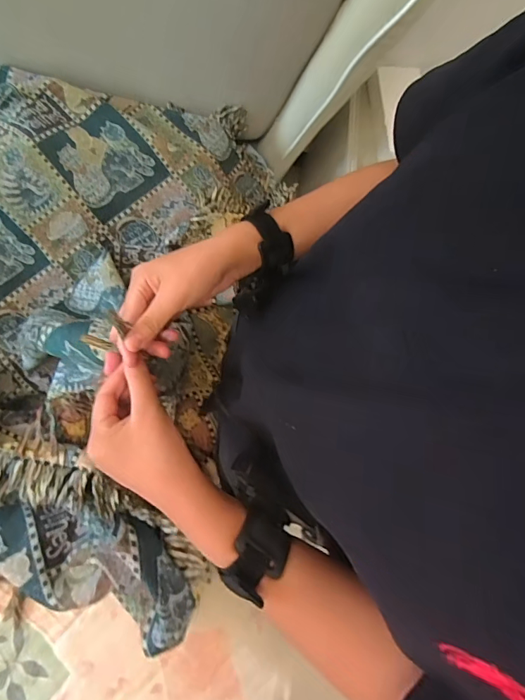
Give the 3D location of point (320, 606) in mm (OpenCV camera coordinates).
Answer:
(28, 151, 333)

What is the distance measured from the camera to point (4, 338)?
28.67 inches

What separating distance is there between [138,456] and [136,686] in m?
0.518

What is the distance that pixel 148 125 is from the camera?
0.721 m

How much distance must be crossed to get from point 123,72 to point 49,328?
52.5cm

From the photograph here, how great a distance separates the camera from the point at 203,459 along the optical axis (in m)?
0.805

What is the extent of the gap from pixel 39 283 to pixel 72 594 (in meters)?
0.472

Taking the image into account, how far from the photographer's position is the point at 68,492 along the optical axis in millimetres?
600

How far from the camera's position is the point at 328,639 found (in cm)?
33.3

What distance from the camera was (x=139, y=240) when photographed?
74.7cm

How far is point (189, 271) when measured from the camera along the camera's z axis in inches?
13.66

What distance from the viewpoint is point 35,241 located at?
27.14 inches

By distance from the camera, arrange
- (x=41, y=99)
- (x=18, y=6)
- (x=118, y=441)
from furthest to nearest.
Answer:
(x=41, y=99), (x=18, y=6), (x=118, y=441)

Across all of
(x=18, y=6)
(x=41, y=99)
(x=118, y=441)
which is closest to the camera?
(x=118, y=441)

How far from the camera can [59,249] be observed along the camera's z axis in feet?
2.333

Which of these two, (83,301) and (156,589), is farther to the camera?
(83,301)

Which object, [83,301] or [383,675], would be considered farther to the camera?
[83,301]

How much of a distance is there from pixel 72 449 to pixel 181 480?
39.1 centimetres

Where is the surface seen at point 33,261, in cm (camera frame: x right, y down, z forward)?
(-42.9, -16.8, 71.1)

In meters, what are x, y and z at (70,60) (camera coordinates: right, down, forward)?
(-0.353, -0.534, 0.630)

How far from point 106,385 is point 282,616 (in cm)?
19.2

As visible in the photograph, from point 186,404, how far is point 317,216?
1.717 feet
